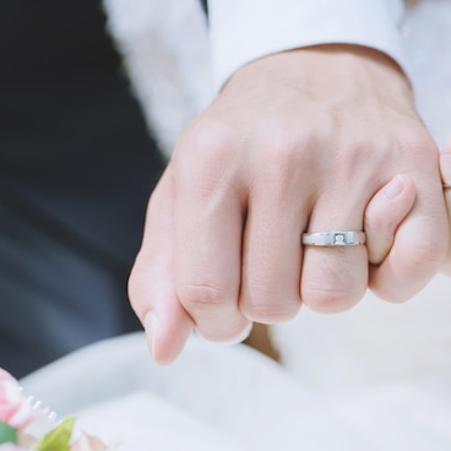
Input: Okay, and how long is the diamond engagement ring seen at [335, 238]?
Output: roughly 2.0 centimetres
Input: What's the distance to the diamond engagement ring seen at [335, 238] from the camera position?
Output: roughly 40.5 centimetres
